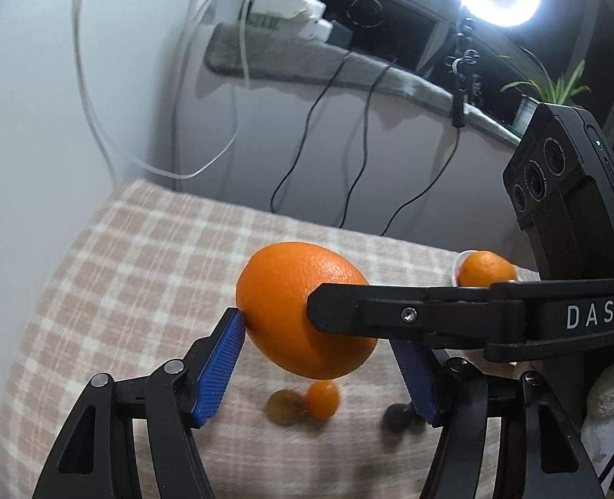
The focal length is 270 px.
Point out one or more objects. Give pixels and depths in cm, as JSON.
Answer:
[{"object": "cloth", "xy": [323, 464], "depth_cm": 14.0}]

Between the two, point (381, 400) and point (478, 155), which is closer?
point (381, 400)

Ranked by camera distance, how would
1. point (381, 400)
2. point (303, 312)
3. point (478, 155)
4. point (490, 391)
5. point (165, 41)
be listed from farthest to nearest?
point (478, 155), point (165, 41), point (381, 400), point (303, 312), point (490, 391)

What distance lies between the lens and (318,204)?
0.518 metres

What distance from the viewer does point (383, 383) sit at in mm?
197

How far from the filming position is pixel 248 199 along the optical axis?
506 millimetres

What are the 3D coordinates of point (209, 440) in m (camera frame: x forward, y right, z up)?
(0.135, -0.063, -0.122)

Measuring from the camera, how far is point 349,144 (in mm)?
433

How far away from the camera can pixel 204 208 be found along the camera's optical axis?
0.932 feet

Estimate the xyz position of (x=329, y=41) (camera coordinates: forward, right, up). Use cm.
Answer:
(32.7, 3.1, 31.6)

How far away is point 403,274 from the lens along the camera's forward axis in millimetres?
300

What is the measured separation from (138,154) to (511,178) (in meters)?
0.405

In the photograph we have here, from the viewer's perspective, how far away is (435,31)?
78.4 centimetres

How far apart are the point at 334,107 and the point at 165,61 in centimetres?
26.9

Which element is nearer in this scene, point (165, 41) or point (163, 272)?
point (163, 272)

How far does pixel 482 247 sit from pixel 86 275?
0.775 m

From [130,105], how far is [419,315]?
34.8 centimetres

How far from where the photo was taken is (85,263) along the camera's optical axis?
188mm
